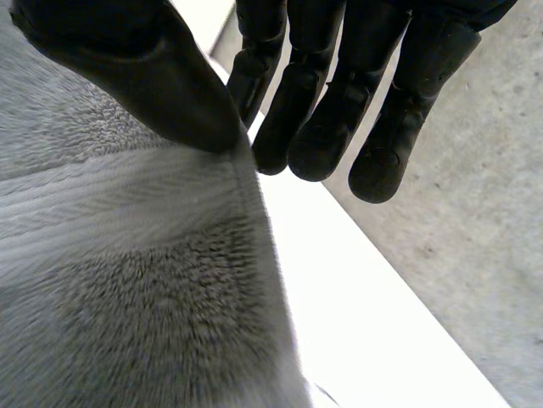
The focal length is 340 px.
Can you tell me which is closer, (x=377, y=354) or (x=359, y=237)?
(x=377, y=354)

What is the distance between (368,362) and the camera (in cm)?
46.6

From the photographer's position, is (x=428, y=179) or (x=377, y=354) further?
(x=428, y=179)

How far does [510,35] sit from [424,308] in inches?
18.55

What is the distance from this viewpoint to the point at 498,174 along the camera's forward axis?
532 millimetres

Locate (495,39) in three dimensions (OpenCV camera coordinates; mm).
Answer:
(360, -256, 524)

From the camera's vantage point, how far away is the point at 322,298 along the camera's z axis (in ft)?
1.68

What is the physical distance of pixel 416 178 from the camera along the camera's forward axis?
24.29 inches

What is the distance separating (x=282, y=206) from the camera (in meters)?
0.62

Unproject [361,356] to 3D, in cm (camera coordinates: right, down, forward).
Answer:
(13.0, 21.9, 46.9)

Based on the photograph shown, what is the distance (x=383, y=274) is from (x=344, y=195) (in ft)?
0.59

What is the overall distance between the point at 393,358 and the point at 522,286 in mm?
238

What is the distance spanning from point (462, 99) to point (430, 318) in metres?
0.38

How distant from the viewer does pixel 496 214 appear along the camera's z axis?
0.54 metres

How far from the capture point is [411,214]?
24.66 inches

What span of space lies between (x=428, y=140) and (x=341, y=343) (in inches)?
15.06

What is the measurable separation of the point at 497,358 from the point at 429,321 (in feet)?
0.36

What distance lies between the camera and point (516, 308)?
525 millimetres

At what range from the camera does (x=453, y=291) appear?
0.58 metres

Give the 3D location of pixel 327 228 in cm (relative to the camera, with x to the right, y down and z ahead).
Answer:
(11.2, 5.1, 63.3)
